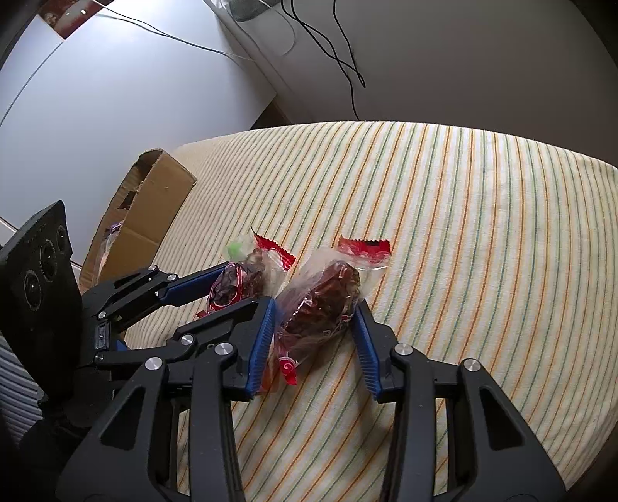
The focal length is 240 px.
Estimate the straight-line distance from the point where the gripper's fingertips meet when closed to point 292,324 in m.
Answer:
0.029

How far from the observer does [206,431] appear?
4.2 centimetres

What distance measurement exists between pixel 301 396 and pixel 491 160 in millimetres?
186

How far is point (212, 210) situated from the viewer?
22.6cm

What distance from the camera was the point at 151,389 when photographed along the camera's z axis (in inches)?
1.98

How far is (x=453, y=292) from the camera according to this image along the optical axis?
0.330 ft

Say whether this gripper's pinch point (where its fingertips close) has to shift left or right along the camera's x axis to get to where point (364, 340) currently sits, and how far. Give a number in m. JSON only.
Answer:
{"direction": "right", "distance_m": 0.020}

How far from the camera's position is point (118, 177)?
0.324 meters

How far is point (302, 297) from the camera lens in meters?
0.105

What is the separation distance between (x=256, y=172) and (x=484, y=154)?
0.192m

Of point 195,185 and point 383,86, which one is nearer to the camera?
point 195,185

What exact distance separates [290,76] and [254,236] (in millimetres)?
520

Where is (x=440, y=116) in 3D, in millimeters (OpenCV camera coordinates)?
(275, -268, 397)

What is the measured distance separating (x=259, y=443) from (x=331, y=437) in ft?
0.167

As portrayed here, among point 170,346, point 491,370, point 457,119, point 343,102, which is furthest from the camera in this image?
point 343,102

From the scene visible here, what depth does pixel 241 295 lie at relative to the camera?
5.00 inches

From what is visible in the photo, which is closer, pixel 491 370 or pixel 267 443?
pixel 491 370

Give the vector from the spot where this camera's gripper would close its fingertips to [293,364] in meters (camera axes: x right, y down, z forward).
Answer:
(-0.009, 0.022, -0.026)

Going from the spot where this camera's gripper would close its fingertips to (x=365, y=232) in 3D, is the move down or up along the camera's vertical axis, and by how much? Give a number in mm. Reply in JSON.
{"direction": "up", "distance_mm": 42}

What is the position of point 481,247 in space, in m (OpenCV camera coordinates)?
(0.089, 0.002, 0.101)

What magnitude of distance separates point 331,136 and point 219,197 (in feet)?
0.413

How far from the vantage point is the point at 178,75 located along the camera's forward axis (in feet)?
1.140

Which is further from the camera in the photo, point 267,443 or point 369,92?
point 369,92

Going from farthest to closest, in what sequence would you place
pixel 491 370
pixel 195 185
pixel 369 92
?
pixel 369 92 → pixel 195 185 → pixel 491 370

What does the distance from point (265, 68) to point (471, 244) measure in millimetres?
622

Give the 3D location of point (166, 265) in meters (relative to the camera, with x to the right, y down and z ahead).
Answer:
(-0.161, 0.026, 0.230)

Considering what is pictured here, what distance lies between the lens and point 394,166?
14.8cm
